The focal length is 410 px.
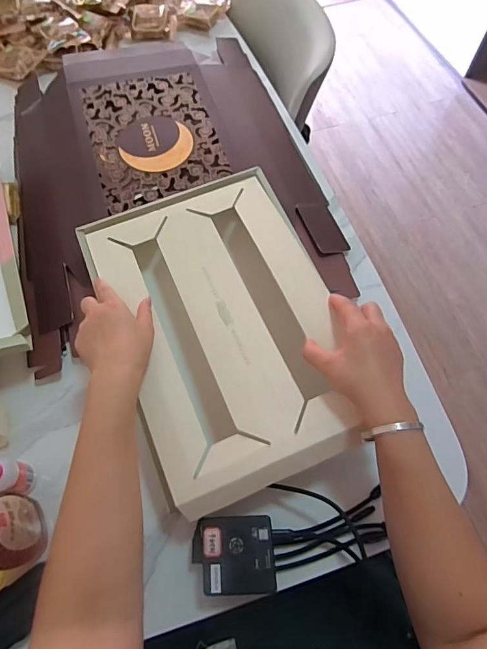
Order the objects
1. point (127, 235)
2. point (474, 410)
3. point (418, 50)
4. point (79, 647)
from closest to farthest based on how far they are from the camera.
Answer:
1. point (79, 647)
2. point (127, 235)
3. point (474, 410)
4. point (418, 50)

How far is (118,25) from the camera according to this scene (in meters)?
0.900

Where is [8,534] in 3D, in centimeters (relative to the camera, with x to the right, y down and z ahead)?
(-24.3, 21.7, 41.0)

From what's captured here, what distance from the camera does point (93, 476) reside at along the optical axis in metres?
0.368

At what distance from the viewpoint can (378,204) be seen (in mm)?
1620

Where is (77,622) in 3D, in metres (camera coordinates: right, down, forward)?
(-0.125, 0.223, 0.302)

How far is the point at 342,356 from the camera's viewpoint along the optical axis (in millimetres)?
438

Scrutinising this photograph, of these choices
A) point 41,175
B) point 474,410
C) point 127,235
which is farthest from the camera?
point 474,410

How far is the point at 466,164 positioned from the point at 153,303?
5.390ft

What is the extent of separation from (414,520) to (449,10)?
240.1 centimetres

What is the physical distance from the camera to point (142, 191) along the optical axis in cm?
67.0

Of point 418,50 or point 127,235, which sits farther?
point 418,50

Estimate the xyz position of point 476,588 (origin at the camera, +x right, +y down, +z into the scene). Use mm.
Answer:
(196, 224, 366)

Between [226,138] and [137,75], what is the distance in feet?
0.776

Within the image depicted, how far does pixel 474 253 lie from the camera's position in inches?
59.70

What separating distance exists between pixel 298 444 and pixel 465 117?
76.04 inches

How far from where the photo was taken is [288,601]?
1.530 ft

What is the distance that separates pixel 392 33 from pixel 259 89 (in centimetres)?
165.8

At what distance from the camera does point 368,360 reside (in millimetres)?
425

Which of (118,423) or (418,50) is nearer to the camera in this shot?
(118,423)

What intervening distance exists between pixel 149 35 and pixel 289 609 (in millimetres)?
1084

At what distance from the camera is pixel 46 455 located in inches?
21.31
